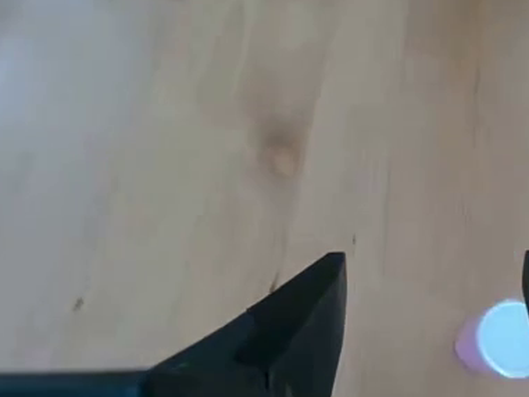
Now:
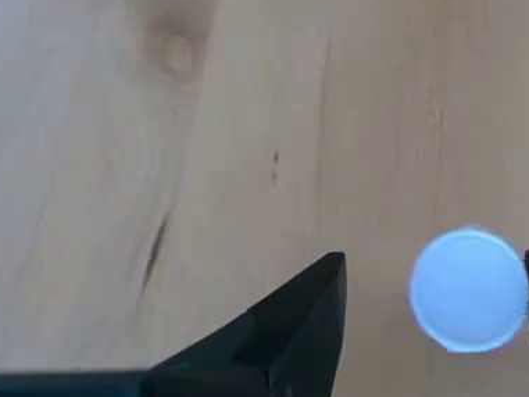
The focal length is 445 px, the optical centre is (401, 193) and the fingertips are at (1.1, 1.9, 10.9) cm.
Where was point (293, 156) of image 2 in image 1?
[365, 237]
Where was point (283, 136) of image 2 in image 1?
[359, 222]
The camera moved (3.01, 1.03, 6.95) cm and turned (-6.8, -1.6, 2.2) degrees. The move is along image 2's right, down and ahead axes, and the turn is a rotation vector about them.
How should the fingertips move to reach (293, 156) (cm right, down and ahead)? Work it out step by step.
Same point in image 1: (365, 237)
Lens distortion: small
Corrected for the turn = (365, 237) rotated by (6.8, 1.6, -2.2) degrees = (378, 185)
Shift in x = 378 − 293 = 85 px
Pixels from centre = 378 − 401 = -23 px
Depth = (focal length × move right − pixels from centre × move ahead) ÷ shift = (445 × 3.01 − (-23) × 6.95) ÷ 85 = (1339.45 − (-159.85)) ÷ 85 = 1499.3 ÷ 85 = 17.6 cm
Right of the camera = (x − centre x) × depth ÷ focal length = (293 − 401) × 17.6 ÷ 445 = -4.3 cm
Down from the camera = (y − centre y) × depth ÷ focal length = (156 − 193) × 17.6 ÷ 445 = -1.5 cm
Offset = (right, down, depth) − fingertips = (-4.3, -1.5, 17.6) − (1.1, 1.9, 10.9) = (-5.4, -3.4, 6.7) cm
Would the fingertips close on that exact spot? no
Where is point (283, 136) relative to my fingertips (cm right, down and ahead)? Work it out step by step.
Same point in image 1: (359, 222)
Lens distortion: small
Corrected for the turn = (359, 222) rotated by (6.8, 1.6, -2.2) degrees = (372, 170)
Shift in x = 372 − 283 = 89 px
Pixels from centre = 372 − 401 = -29 px
Depth = (focal length × move right − pixels from centre × move ahead) ÷ shift = (445 × 3.01 − (-29) × 6.95) ÷ 89 = (1339.45 − (-201.55)) ÷ 89 = 1541 ÷ 89 = 17.3 cm
Right of the camera = (x − centre x) × depth ÷ focal length = (283 − 401) × 17.3 ÷ 445 = -4.6 cm
Down from the camera = (y − centre y) × depth ÷ focal length = (136 − 193) × 17.3 ÷ 445 = -2.2 cm
Offset = (right, down, depth) − fingertips = (-4.6, -2.2, 17.3) − (1.1, 1.9, 10.9) = (-5.7, -4.1, 6.4) cm
Would the fingertips close on that exact spot? no
